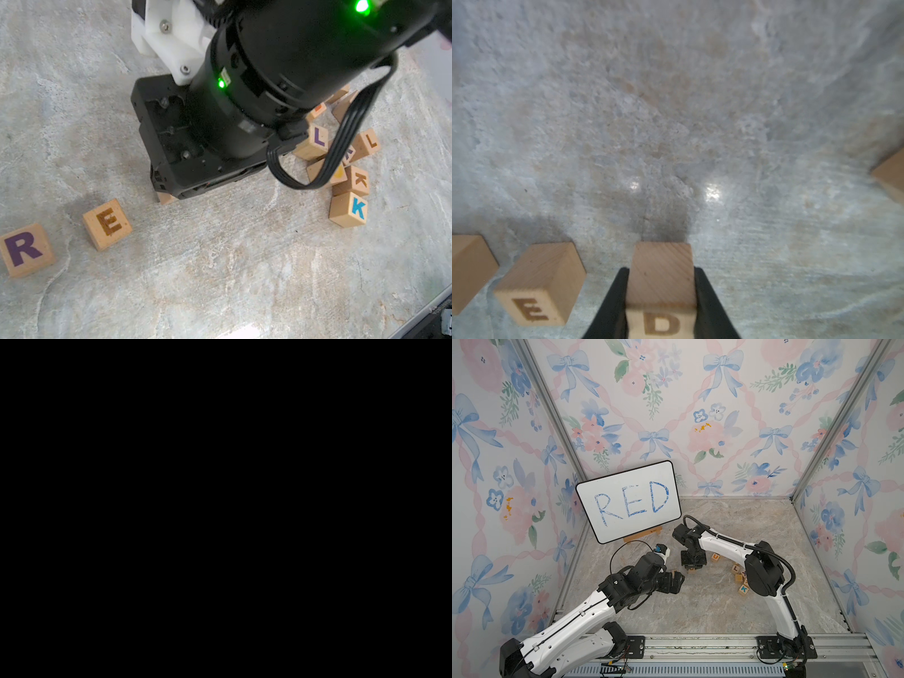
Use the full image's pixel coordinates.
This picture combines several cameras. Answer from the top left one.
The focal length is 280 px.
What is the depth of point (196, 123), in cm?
16.1
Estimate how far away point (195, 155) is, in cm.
16.3
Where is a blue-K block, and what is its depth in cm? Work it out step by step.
Position in the image: (348, 210)
Endpoints: (348, 191), (348, 227)
Apparent size = 227 − 191 = 36 px
Real size ≈ 4.3 cm
Distance = focal length × real size / apparent size = 280 × 4.3 / 36 = 33.4 cm
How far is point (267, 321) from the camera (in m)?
0.295
